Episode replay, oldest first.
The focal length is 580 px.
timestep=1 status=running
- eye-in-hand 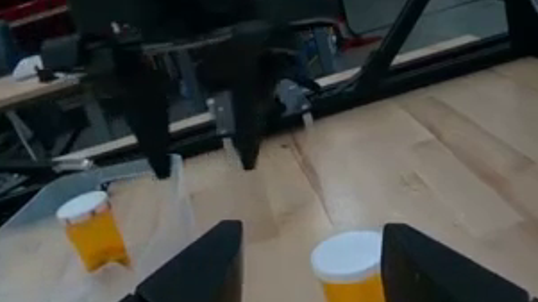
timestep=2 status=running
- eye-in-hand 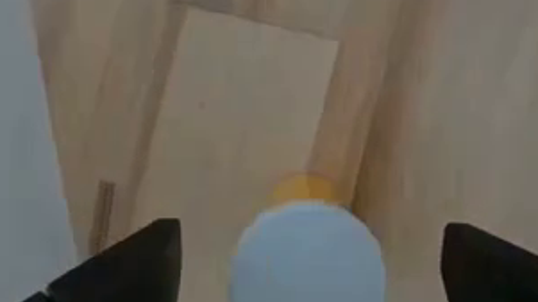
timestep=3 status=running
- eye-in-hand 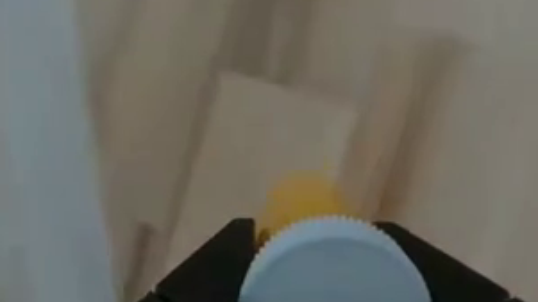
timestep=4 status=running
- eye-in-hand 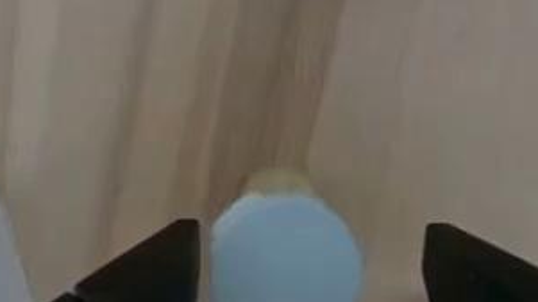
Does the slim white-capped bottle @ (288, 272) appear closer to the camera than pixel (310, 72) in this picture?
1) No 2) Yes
2) Yes
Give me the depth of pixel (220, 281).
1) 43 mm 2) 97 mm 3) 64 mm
2) 97 mm
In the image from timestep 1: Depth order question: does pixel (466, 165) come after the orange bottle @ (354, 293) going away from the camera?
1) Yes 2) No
1) Yes
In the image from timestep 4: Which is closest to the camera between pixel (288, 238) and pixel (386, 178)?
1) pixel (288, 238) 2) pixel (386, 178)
1) pixel (288, 238)
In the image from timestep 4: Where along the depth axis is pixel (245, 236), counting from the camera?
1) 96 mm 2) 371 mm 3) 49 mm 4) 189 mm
1) 96 mm
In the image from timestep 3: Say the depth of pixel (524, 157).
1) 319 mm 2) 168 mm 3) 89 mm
2) 168 mm
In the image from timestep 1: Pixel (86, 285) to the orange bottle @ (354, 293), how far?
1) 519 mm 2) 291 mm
2) 291 mm
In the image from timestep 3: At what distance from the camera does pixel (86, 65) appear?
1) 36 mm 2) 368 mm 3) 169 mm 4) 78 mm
3) 169 mm
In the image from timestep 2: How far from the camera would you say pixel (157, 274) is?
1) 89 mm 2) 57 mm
1) 89 mm
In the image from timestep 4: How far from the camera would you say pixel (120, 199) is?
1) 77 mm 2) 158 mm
2) 158 mm
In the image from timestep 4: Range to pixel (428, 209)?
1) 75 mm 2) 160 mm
2) 160 mm
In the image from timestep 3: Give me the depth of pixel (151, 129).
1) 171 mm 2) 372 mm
1) 171 mm
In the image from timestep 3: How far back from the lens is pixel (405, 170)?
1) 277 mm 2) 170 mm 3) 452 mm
2) 170 mm
